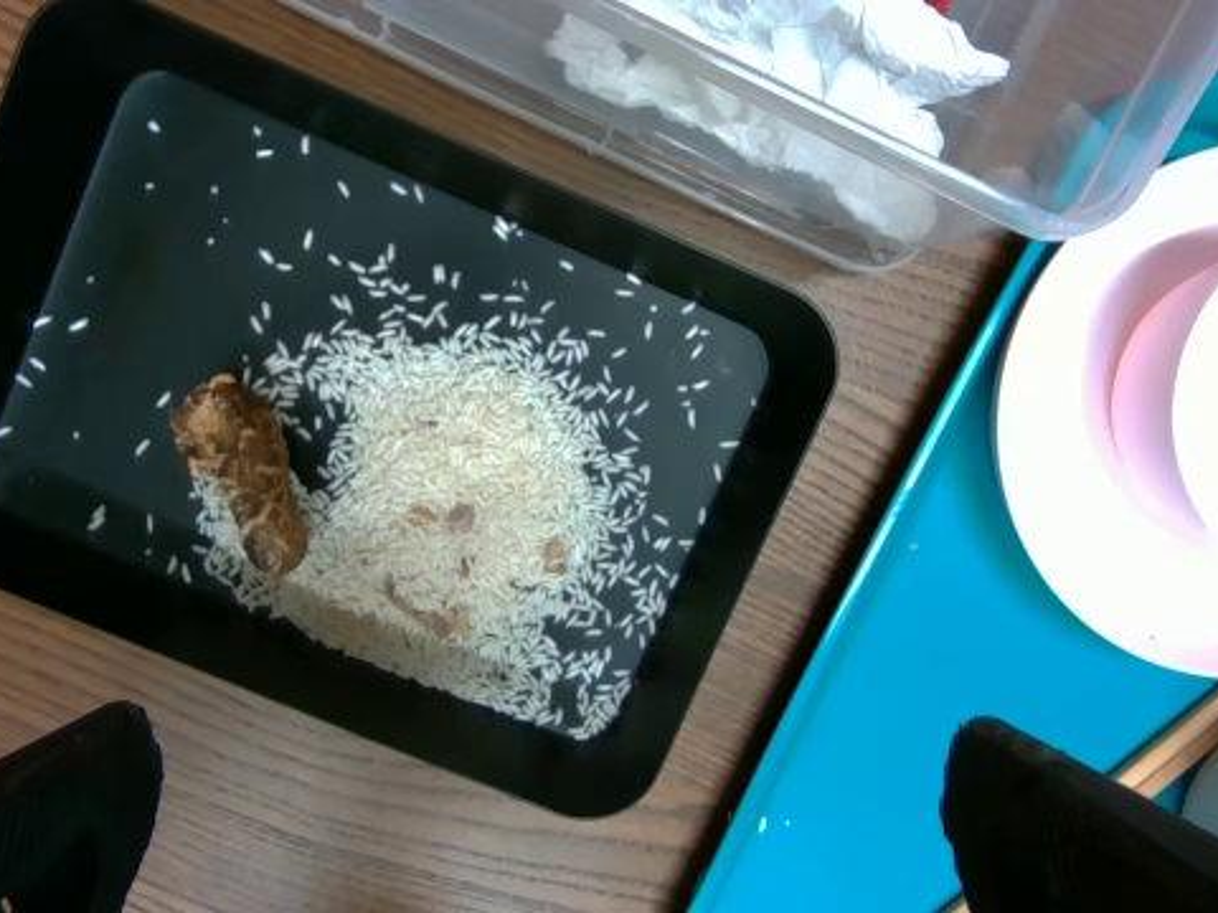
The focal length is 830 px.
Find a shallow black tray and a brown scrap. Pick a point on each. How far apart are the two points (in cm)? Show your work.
Shallow black tray: at (100, 41), depth ≈ 26.0 cm
Brown scrap: at (224, 422), depth ≈ 27.0 cm
Offset across the image ≈ 12.6 cm
Depth offset = 27.0 - 26.0 = 1.0 cm
Straight-line distance = √(offset across the image² + depth offset²) = √(12.6² + 1.0²) = 12.6 cm
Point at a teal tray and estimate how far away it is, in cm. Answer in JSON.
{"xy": [955, 645], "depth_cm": 30.9}
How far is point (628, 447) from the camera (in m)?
0.297
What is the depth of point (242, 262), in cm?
28.7
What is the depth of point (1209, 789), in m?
0.309
